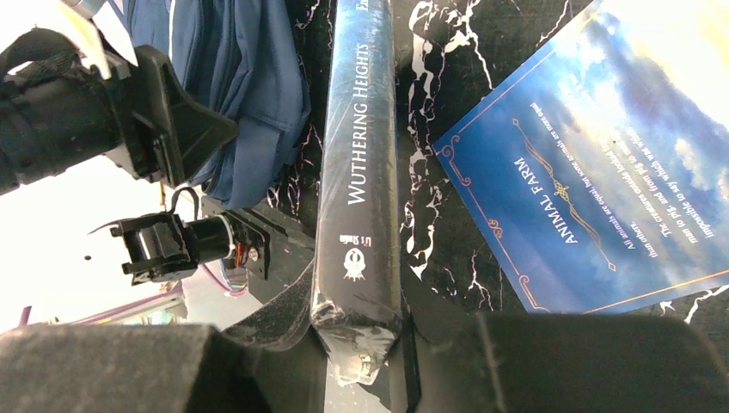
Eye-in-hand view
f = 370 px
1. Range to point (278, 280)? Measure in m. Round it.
0.48 m
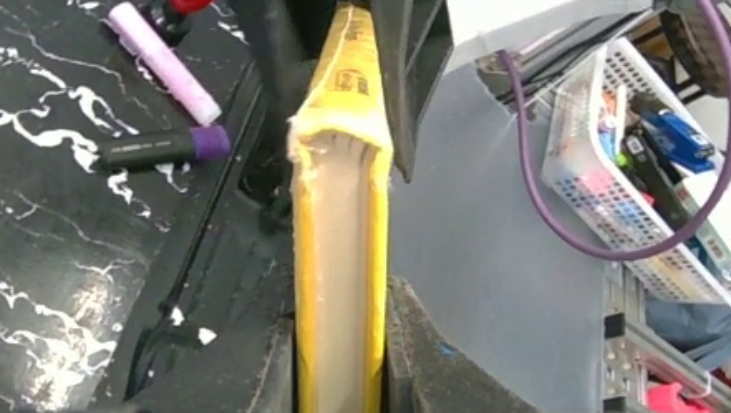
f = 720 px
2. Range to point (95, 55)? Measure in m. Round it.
0.56 m
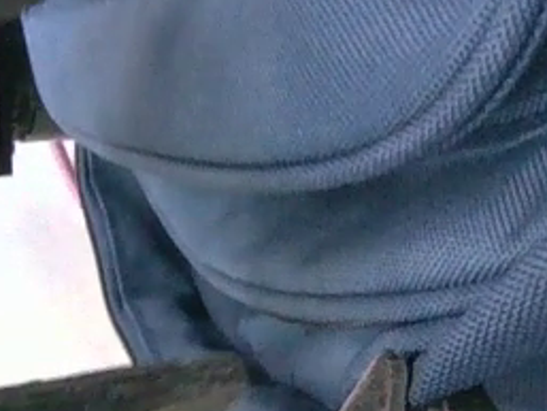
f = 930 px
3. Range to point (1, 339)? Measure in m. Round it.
0.72 m
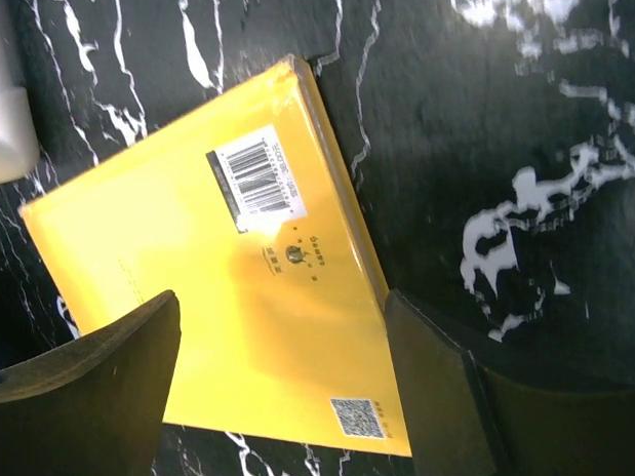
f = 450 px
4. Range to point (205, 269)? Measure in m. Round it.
0.19 m
